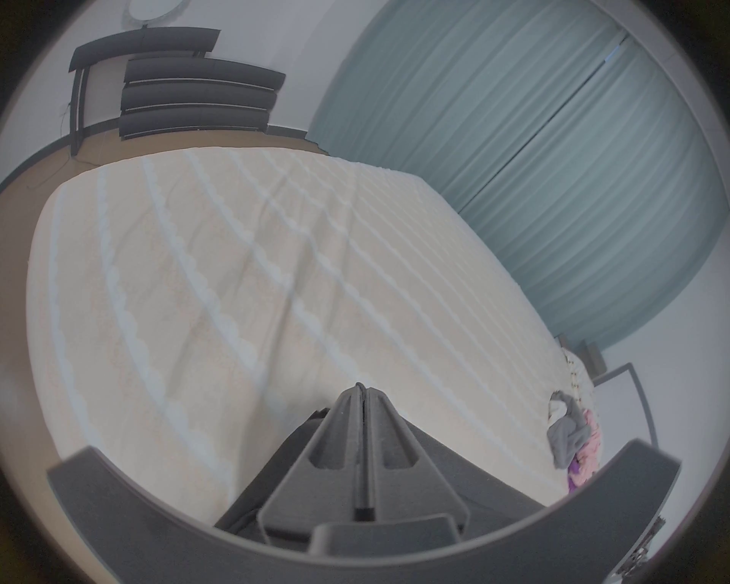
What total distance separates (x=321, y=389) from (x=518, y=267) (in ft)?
5.108

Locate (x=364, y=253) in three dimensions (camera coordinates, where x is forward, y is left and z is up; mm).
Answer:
(317, -1, 63)

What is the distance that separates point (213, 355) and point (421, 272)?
35.8 centimetres

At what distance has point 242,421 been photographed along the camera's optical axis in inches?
4.70

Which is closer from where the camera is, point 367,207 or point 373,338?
point 373,338

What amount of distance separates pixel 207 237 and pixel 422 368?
1.014ft

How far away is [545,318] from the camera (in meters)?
1.204

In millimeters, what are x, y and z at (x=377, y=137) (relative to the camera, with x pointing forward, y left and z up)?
(1364, -112, 1265)

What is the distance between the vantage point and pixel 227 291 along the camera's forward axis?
168mm

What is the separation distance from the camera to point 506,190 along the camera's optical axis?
3.408 ft

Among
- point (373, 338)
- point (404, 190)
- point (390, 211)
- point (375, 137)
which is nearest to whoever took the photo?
point (373, 338)

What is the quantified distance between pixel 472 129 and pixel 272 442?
1.679m

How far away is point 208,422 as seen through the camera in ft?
0.345

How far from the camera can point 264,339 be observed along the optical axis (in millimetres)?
164

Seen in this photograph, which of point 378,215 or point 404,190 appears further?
point 404,190

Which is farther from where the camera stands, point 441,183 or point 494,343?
point 441,183

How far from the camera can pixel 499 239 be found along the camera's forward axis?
3.903 feet

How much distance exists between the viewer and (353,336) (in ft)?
0.718

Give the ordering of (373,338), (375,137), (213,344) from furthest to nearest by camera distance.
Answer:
(375,137), (373,338), (213,344)

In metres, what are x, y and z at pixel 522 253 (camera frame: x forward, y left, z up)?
(1.135, -1.107, 0.273)

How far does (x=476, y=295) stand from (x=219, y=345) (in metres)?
0.542

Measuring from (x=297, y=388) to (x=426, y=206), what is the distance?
76.9cm

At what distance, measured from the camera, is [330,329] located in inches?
8.23
